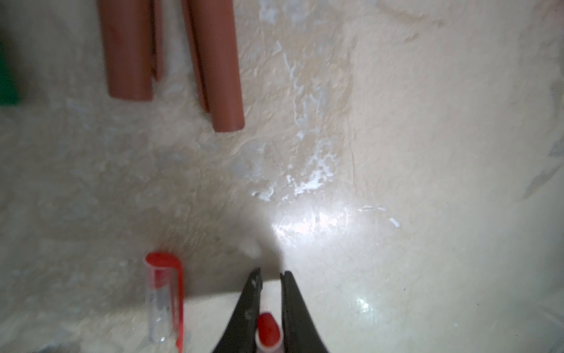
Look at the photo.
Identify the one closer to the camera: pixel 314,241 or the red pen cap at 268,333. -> The red pen cap at 268,333.
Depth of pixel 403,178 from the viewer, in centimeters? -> Approx. 10.0 centimeters.
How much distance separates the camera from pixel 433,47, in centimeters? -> Approx. 8.5 centimeters.
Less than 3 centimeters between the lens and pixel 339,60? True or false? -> False.
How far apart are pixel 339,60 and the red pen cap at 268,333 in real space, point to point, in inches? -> Approx. 4.0 inches.
